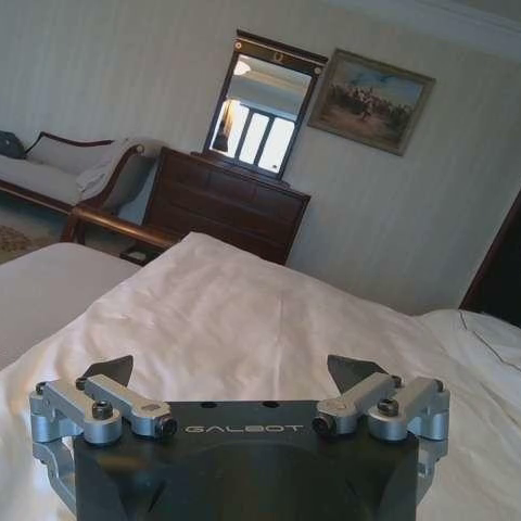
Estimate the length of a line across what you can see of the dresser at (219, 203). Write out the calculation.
Real span ~ 113.3 cm
Opposite edges: (154, 185), (299, 226)
Span in the image = sqrt((299 - 154)**2 + (226 - 185)**2) = 151 px
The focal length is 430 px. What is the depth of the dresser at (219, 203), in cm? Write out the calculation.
Distance = focal length * real span / span in the image = 430 * 113.3 / 151 = 322.6 cm
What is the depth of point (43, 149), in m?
3.660
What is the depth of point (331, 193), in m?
3.538
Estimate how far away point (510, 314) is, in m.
3.350
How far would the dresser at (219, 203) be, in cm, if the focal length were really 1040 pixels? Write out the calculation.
Distance = focal length * real span / span in the image = 1040 * 113.3 / 151 = 780.3 cm
